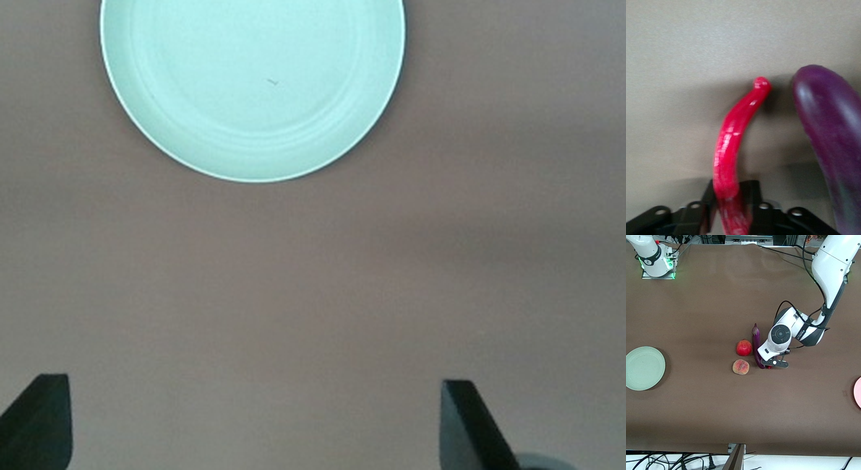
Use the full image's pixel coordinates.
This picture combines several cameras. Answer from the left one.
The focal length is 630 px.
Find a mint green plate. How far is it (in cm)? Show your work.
Pixel: (252, 28)
Edge pixels: (99, 28), (404, 28)
Apparent size = 404 − 99 = 305 px
Actual size ≈ 23.0 cm
Distance = focal length × actual size / apparent size = 630 × 23.0 / 305 = 47.5 cm
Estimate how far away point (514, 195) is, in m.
0.522
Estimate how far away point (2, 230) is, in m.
0.541
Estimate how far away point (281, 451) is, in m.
0.596
